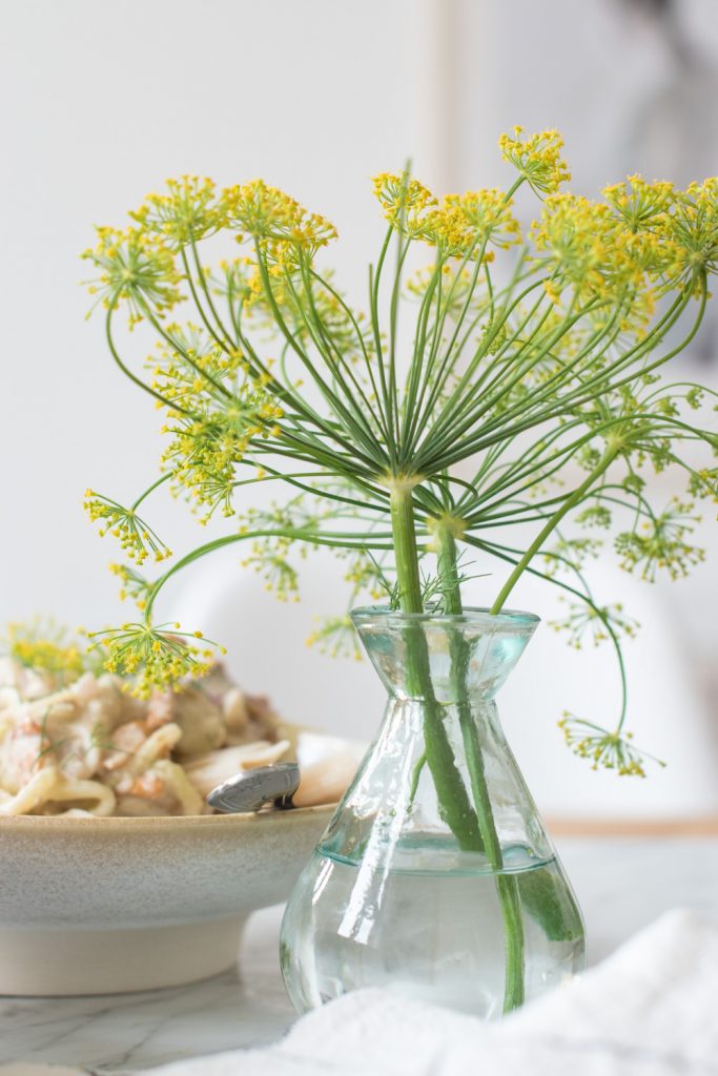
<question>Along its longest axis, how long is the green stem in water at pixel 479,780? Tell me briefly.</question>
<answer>Roughly 15.1 centimeters.</answer>
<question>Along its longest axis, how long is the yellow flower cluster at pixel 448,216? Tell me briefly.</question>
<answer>Roughly 4.6 centimeters.</answer>
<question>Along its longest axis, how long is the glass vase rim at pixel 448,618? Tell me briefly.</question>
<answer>Roughly 5.9 centimeters.</answer>
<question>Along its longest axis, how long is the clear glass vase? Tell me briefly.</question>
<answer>Roughly 12.0 centimeters.</answer>
